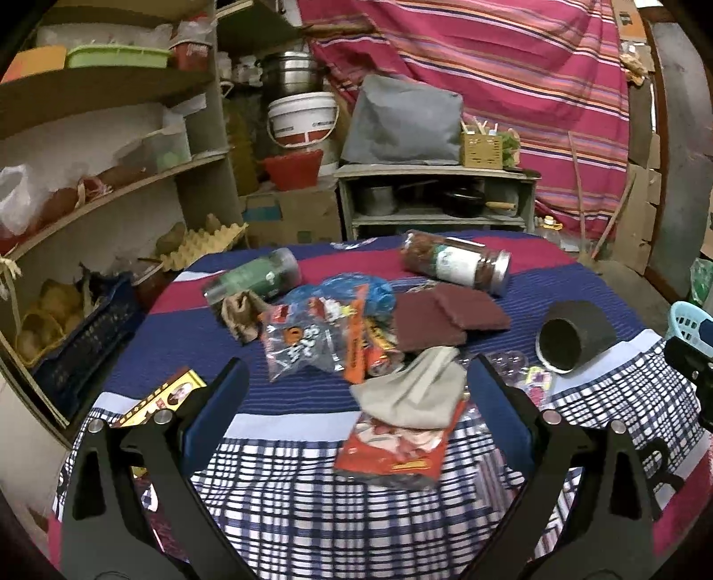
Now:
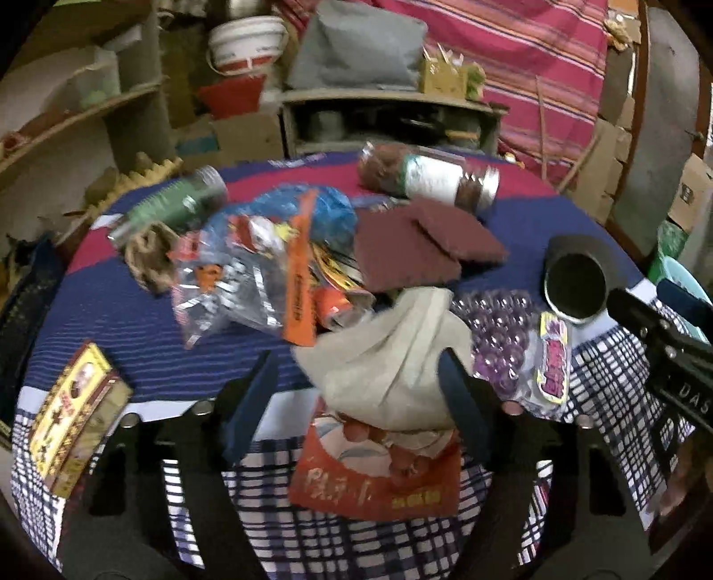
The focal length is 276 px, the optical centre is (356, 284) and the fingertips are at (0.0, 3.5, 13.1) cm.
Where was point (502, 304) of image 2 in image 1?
[497, 360]
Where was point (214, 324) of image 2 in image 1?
[293, 366]
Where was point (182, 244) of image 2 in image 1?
[272, 311]
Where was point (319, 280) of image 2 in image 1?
[368, 342]
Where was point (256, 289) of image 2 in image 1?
[327, 346]
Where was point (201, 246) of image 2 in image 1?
[287, 314]
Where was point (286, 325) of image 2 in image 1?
[346, 370]
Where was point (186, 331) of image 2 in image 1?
[272, 370]
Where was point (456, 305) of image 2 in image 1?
[459, 360]
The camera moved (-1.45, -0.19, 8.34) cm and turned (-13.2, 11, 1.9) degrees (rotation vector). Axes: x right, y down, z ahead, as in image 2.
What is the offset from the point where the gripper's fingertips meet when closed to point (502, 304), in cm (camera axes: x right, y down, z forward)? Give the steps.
Same point in image 1: (497, 360)
Lens distortion: too large to triangulate
Depth ≈ 16.7 cm
Right of the camera ≈ 9.8 cm
Down from the camera ≈ 1.3 cm
From the fingertips = (right, down, depth) - fingertips = (9.8, 1.3, 16.7) - (0.0, 3.5, 13.1) = (9.8, -2.2, 3.6) cm
Is that point where the fingertips would close? no
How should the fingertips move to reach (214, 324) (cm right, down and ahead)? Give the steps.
Same point in image 1: (293, 366)
Lens distortion: too large to triangulate
Depth ≈ 14.4 cm
Right of the camera ≈ -8.3 cm
Down from the camera ≈ 2.3 cm
From the fingertips = (right, down, depth) - fingertips = (-8.3, 2.3, 14.4) - (0.0, 3.5, 13.1) = (-8.3, -1.2, 1.3) cm
Is that point where the fingertips would close? no
